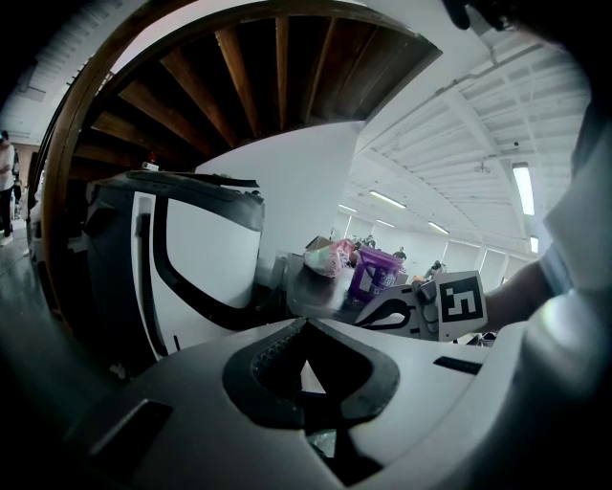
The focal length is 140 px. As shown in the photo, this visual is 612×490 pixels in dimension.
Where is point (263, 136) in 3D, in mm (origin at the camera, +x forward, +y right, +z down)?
(1320, -438, -1205)

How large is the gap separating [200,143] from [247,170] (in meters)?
0.562

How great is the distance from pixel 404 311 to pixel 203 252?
473 millimetres

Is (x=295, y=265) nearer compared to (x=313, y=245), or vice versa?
(x=295, y=265)

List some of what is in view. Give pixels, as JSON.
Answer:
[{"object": "curved stair", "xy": [269, 77]}]

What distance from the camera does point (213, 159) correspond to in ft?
4.353

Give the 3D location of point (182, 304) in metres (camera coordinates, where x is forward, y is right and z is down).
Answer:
(0.333, -0.355, 0.168)

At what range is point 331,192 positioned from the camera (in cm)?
164.7

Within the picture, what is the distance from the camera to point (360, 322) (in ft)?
0.711

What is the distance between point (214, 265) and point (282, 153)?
1520 millimetres

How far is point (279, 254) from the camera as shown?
4.418 ft

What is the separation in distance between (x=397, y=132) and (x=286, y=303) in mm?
2439

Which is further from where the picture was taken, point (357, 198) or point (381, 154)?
point (357, 198)

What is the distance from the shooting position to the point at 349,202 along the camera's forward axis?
4451 mm

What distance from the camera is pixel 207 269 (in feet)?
1.201

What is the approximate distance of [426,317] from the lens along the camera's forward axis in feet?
0.511

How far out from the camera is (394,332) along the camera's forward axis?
178 mm

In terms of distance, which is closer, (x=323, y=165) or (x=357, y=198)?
(x=323, y=165)
